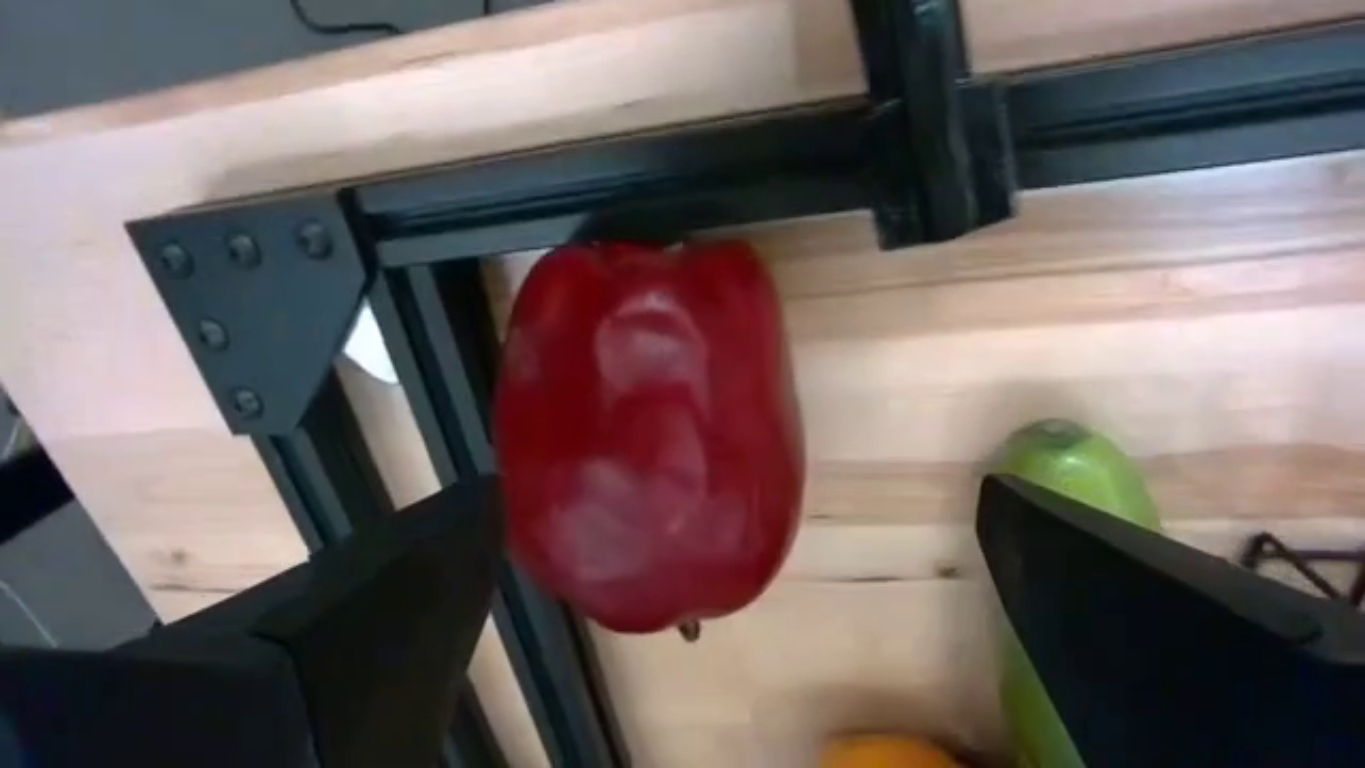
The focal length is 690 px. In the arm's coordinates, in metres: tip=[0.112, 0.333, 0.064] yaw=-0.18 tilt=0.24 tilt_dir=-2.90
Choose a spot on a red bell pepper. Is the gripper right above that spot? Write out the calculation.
Red bell pepper: at (649, 436)
Where the gripper would land: (766, 445)
Error right in the picture ~ -0.020 m
Error up in the picture ~ 0.004 m
Picture right, in the arm's axes = (cos(yaw), sin(yaw)) = (cos(-0.18), sin(-0.18)) = (0.984, -0.179)
Picture up, in the arm's axes = (-sin(yaw), cos(yaw)) = (0.179, 0.984)
Move = error right * picture right + error up * picture up = -0.020 * (0.984, -0.179) + 0.004 * (0.179, 0.984) = (-0.019, 0.008) m
New position = tip + move = (0.112, 0.333) + (-0.019, 0.008) = (0.093, 0.341) m
Length of the move = sqrt((-0.019)**2 + 0.008**2) = 0.021 m
Lined up (within 0.02 m)? 0.021 >= 0.02, so no
